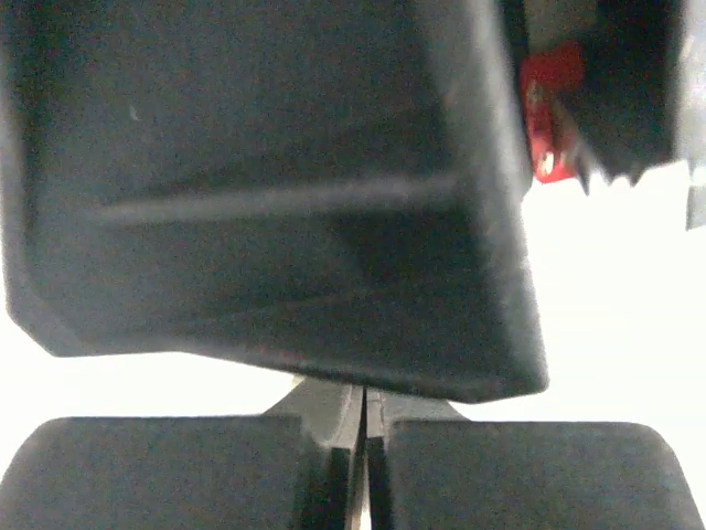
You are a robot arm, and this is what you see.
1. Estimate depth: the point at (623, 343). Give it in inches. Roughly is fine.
8
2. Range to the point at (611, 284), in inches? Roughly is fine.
8
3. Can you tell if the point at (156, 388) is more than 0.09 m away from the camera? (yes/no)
Yes
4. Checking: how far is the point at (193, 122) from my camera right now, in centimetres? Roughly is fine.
5
